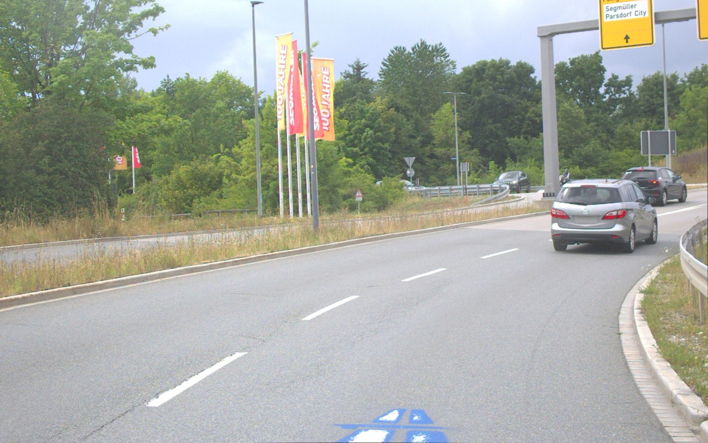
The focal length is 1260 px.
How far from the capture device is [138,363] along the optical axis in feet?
36.8

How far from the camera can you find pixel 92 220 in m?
32.1

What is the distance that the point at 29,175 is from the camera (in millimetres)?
36250

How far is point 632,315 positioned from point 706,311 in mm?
1184

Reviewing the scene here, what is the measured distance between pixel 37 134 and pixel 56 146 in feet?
3.28

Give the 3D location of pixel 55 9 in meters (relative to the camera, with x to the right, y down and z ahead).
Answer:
(-9.06, -6.28, 38.62)

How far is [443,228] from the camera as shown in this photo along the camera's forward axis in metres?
34.6

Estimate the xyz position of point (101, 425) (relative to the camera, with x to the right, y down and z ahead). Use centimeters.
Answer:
(-166, 137, 836)

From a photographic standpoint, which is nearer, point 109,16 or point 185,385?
point 185,385

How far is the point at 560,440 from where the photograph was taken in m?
7.99

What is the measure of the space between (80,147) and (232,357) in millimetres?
27477

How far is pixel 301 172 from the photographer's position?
56329 mm

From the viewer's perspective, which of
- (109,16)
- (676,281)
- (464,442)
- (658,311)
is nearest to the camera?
(464,442)

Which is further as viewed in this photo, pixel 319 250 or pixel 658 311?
pixel 319 250

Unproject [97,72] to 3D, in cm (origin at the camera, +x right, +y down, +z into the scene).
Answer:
(-764, -430, 3801)

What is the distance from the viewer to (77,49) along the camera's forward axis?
1671 inches

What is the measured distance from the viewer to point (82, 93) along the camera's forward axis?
38.3m

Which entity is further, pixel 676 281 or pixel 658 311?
pixel 676 281

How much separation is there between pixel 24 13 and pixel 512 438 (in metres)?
34.1

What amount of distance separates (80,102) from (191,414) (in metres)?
32.1

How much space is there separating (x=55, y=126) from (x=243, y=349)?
2631cm

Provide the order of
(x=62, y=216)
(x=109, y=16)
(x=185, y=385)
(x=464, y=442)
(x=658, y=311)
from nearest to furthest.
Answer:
1. (x=464, y=442)
2. (x=185, y=385)
3. (x=658, y=311)
4. (x=62, y=216)
5. (x=109, y=16)

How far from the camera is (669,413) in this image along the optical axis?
29.7 feet
